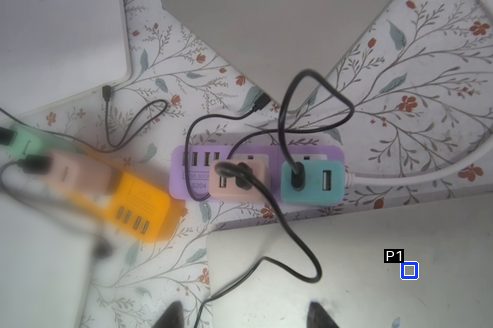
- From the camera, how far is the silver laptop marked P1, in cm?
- 18 cm
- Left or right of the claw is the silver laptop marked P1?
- right
